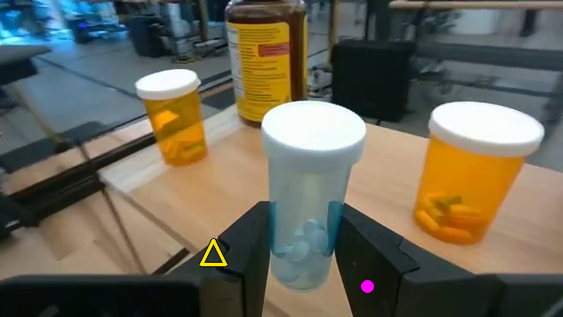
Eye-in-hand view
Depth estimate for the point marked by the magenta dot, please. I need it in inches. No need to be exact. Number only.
3
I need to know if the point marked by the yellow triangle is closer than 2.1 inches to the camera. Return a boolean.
false
